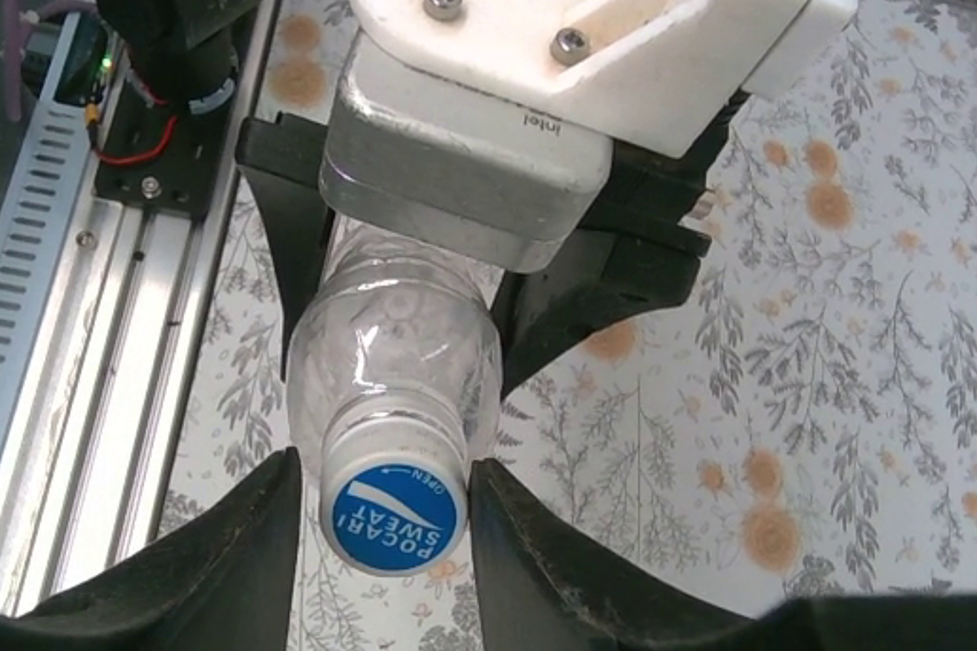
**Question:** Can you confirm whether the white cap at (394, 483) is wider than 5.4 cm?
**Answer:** no

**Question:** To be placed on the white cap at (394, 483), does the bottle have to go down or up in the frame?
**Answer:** down

